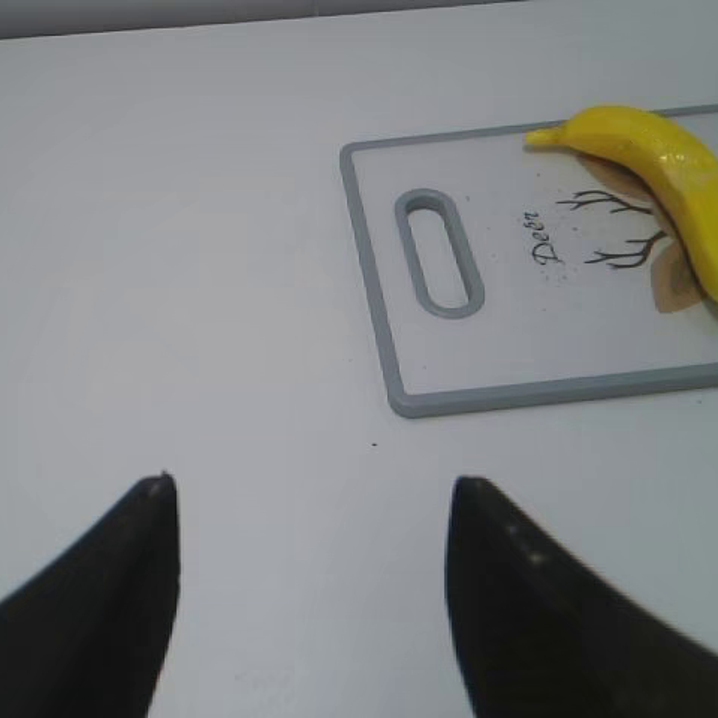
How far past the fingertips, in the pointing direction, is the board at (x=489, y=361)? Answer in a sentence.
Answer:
The axial distance from the jaws to the board at (x=489, y=361) is 27.6 cm.
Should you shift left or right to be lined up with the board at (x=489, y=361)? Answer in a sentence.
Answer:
The lateral correction needed for the board at (x=489, y=361) is to the right.
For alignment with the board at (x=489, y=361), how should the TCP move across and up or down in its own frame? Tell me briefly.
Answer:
Shift 10.2 cm to the right and 8.3 cm down.
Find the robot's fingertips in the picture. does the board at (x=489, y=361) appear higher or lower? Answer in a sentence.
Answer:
In the picture, the board at (x=489, y=361) appears higher than the robot's fingertips.
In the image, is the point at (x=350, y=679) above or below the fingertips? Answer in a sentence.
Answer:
The point at (x=350, y=679) appears below the fingertips in the image.
